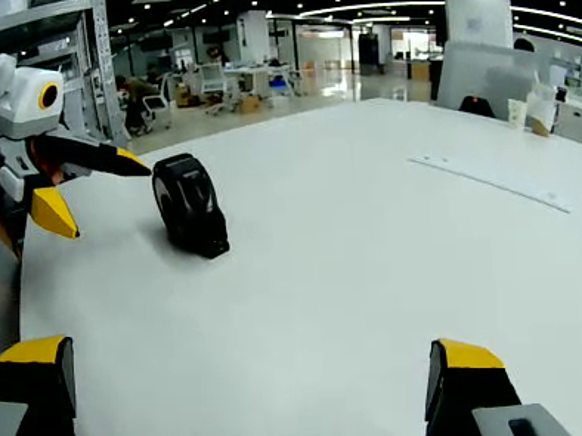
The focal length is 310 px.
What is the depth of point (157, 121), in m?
4.34
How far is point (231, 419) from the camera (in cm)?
14.1
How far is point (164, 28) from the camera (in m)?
5.14
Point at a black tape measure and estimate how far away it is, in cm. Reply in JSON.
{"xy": [183, 189], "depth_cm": 28.3}
